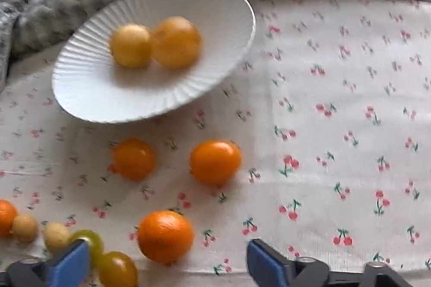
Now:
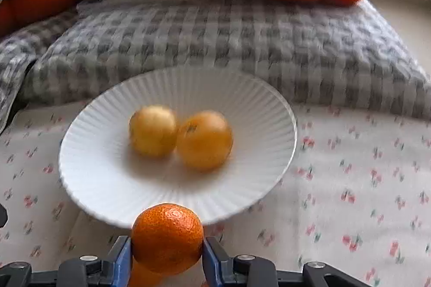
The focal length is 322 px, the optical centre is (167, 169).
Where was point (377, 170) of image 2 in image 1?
[345, 46]
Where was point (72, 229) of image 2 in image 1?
[74, 145]
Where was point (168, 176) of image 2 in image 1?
[151, 80]
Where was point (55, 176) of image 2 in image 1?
[55, 106]
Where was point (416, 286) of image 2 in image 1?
[396, 144]
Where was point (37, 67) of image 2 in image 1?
[22, 21]
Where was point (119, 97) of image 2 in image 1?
[98, 26]
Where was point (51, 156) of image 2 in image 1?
[48, 91]
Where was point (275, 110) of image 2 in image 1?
[235, 4]
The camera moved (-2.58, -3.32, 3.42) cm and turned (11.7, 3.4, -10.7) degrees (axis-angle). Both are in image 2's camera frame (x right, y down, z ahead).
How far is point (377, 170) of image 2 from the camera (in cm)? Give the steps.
Same point in image 1: (345, 46)
Lens distortion: too large to triangulate
Depth by eye ~ 26.1 cm
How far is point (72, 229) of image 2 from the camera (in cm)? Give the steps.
Same point in image 1: (74, 145)
Lens distortion: too large to triangulate
Depth by eye ~ 27.6 cm
